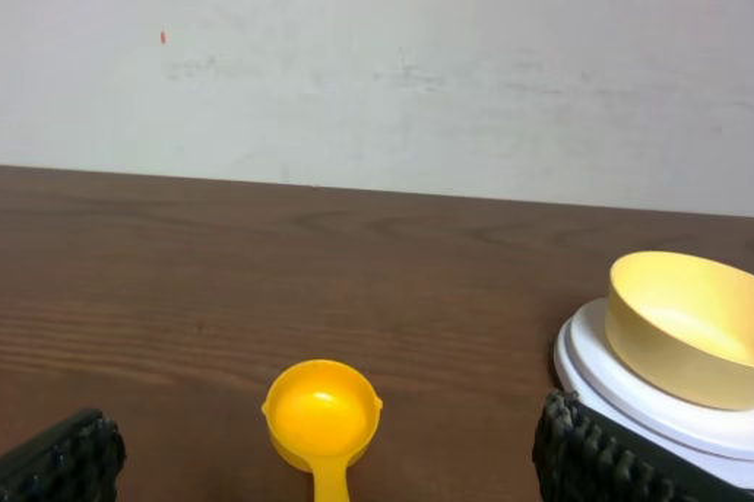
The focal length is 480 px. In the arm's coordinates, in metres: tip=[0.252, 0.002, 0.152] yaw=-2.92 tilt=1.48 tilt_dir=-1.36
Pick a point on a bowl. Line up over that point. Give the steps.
Bowl: pixel (699, 318)
Spot straight below the gripper: below the image
Offset right in the image ≈ 0.270 m
Offset up in the image ≈ 0.199 m
Image right, in the arm's axes = (cos(yaw), sin(yaw)) = (cos(-2.92), sin(-2.92)) = (-0.976, -0.220)
Image up, in the arm's axes = (-sin(yaw), cos(yaw)) = (0.220, -0.976)
Move = offset right × image right + offset up × image up = 0.270 × (-0.976, -0.220) + 0.199 × (0.220, -0.976) = (-0.220, -0.254) m
New position = tip + move = (0.252, 0.002) + (-0.220, -0.254) = (0.032, -0.252) m
Distance to move = √((-0.220)² + (-0.254)²) = 0.336 m
Lined up already (within 0.02 m)? 0.336 ≥ 0.02, so no
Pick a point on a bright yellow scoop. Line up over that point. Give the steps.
Bright yellow scoop: pixel (322, 406)
Spot straight below the gripper: below the image
Offset right in the image ≈ 0.009 m
Offset up in the image ≈ 0.133 m
Image right, in the arm's axes = (cos(yaw), sin(yaw)) = (cos(-2.92), sin(-2.92)) = (-0.976, -0.220)
Image up, in the arm's axes = (-sin(yaw), cos(yaw)) = (0.220, -0.976)
Move = offset right × image right + offset up × image up = 0.009 × (-0.976, -0.220) + 0.133 × (0.220, -0.976) = (0.020, -0.132) m
New position = tip + move = (0.252, 0.002) + (0.020, -0.132) = (0.272, -0.130) m
Distance to move = √(0.020² + (-0.132)²) = 0.134 m
Lined up already (within 0.02 m)? 0.134 ≥ 0.02, so no
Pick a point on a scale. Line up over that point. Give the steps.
Scale: pixel (735, 442)
Spot straight below the gripper: below the image
Offset right in the image ≈ 0.235 m
Offset up in the image ≈ 0.106 m
Image right, in the arm's axes = (cos(yaw), sin(yaw)) = (cos(-2.92), sin(-2.92)) = (-0.976, -0.220)
Image up, in the arm's axes = (-sin(yaw), cos(yaw)) = (0.220, -0.976)
Move = offset right × image right + offset up × image up = 0.235 × (-0.976, -0.220) + 0.106 × (0.220, -0.976) = (-0.206, -0.155) m
New position = tip + move = (0.252, 0.002) + (-0.206, -0.155) = (0.046, -0.153) m
Distance to move = √((-0.206)² + (-0.155)²) = 0.258 m
Lined up already (within 0.02 m)? 0.258 ≥ 0.02, so no
